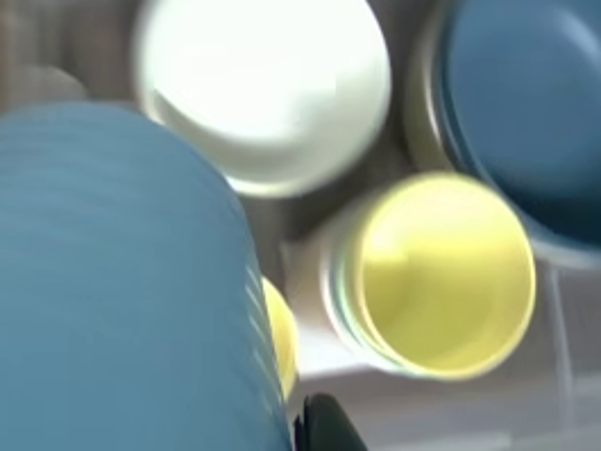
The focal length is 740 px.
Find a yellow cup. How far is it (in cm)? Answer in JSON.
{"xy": [436, 264], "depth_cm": 34.8}
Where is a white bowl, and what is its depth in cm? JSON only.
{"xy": [259, 66], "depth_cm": 37.3}
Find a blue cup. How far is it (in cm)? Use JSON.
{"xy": [588, 78], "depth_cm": 42.7}
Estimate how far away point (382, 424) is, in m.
0.398
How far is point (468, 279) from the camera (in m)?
0.325
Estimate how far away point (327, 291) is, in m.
0.303
